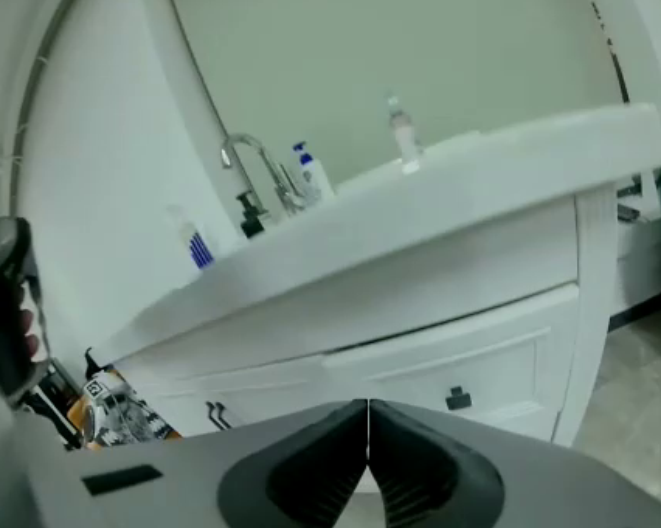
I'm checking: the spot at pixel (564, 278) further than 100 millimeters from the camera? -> Yes.
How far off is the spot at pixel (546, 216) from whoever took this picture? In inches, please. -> 5.7 inches.
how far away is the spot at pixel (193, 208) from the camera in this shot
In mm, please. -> 787 millimeters.
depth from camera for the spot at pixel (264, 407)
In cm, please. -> 35.3 centimeters.
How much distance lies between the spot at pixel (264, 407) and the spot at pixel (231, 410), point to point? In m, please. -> 0.092 meters.
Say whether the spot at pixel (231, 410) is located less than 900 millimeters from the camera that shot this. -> Yes.
